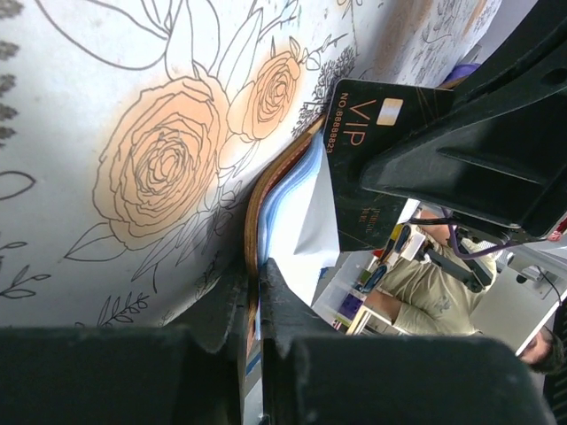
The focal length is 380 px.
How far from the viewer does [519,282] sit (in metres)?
1.048

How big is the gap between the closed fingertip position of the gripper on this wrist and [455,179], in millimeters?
101

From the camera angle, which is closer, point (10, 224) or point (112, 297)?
point (10, 224)

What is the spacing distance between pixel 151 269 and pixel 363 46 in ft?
0.396

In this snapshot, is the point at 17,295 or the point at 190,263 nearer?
the point at 17,295

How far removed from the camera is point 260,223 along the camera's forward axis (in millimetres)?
131

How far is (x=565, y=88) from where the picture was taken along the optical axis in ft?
0.495

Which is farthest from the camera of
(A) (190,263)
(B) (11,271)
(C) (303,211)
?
(C) (303,211)

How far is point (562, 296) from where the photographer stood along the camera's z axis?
0.964 meters

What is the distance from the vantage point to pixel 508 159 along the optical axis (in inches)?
6.73

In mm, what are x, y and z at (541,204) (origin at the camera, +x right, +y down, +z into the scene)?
(112, -3, 173)

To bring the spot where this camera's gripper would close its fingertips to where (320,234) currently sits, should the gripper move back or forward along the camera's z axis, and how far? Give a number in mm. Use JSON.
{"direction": "forward", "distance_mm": 26}

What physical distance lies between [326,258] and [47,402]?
0.164 m

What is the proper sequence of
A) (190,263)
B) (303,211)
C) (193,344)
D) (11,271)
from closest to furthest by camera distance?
(193,344)
(11,271)
(190,263)
(303,211)

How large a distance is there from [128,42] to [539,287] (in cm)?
118.5

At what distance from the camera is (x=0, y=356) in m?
0.031

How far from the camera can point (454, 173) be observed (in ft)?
0.572

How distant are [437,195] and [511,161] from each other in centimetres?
3.3

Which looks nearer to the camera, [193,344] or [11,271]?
[193,344]

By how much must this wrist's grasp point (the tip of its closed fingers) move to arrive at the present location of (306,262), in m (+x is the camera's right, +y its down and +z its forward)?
(0.023, 0.003, 0.028)

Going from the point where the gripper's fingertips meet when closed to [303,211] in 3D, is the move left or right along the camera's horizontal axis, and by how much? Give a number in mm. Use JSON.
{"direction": "right", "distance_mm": 20}

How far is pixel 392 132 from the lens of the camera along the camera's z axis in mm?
164

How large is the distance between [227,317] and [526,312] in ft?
3.761

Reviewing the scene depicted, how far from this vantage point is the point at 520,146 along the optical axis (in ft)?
0.554

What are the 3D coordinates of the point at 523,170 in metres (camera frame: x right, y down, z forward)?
(0.102, -0.018, 0.169)

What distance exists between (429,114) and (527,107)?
38 millimetres

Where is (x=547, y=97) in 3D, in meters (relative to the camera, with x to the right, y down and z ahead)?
(0.104, -0.045, 0.157)
